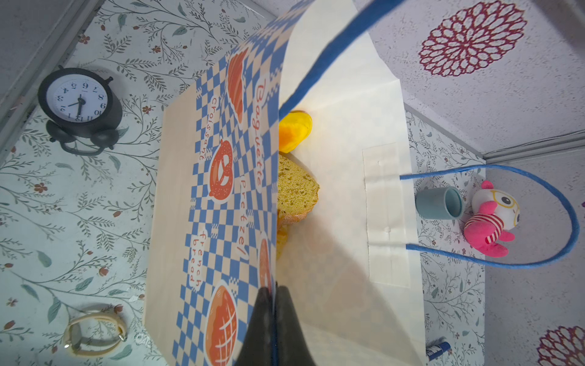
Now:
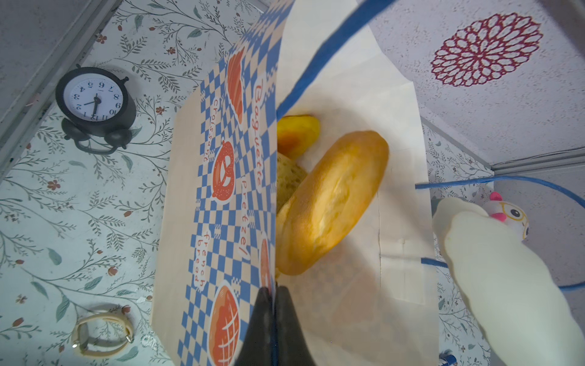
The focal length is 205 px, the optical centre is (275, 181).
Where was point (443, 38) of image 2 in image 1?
[430, 28]
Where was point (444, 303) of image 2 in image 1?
[438, 292]
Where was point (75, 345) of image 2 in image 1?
[67, 345]
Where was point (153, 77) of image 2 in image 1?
[139, 76]
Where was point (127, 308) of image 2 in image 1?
[119, 308]
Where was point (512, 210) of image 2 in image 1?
[503, 198]
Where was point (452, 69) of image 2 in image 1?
[440, 59]
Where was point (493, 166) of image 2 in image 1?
[485, 155]
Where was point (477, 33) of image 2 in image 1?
[463, 22]
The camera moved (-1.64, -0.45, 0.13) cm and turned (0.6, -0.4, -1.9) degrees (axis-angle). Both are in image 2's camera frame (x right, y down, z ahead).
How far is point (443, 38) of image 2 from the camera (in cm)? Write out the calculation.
Match in image 1: (430, 28)
Lens distortion: small, but non-square pixels can throw off triangulation
Depth ≈ 43.8 cm
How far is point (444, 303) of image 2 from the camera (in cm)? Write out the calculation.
Match in image 1: (438, 292)
Lens distortion: small, but non-square pixels can throw off triangulation
Depth ≈ 53.2 cm
